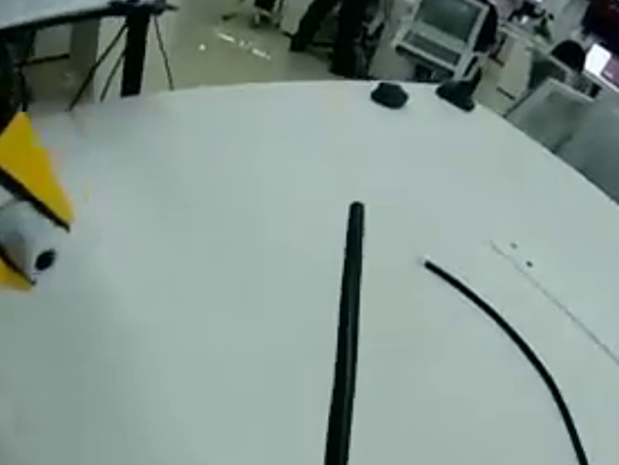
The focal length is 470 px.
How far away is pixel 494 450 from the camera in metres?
0.307

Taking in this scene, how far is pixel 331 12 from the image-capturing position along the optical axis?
374.9 centimetres

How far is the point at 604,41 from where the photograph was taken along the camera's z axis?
2593 mm

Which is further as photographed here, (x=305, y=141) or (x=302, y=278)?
(x=305, y=141)

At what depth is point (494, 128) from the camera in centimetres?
100.1

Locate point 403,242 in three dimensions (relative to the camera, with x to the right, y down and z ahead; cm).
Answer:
(9.9, 0.9, 49.7)

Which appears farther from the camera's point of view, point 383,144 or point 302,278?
point 383,144

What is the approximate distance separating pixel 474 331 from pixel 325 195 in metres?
0.222

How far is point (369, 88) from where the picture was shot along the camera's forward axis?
93.5cm

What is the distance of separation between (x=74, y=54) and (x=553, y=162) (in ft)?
7.034

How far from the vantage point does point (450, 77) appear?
2798mm

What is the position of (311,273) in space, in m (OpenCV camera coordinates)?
(0.002, 0.036, 0.412)

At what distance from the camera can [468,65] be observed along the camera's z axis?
2736 millimetres

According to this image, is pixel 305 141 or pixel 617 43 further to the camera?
pixel 617 43

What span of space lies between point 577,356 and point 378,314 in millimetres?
234

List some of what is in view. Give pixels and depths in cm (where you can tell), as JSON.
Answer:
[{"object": "gland", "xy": [27, 249], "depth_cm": 14.2}, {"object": "thin black cable", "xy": [347, 372]}]

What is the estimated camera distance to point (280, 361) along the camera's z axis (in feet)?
1.074

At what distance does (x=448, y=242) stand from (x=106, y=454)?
41.7 cm
